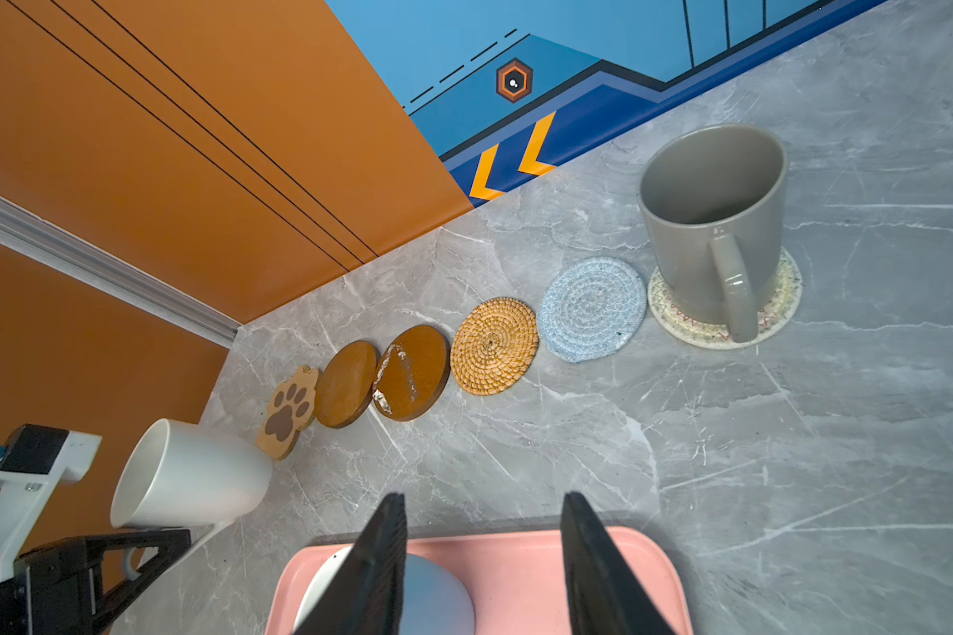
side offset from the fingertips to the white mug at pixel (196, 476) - left by 9.7 in
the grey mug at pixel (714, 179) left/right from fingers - right by 6.3 in
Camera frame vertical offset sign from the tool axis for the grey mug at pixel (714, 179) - up
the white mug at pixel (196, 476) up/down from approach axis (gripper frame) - down by 7.2 in
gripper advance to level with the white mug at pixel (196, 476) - 6.3 in
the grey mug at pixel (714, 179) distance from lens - 10.2 in
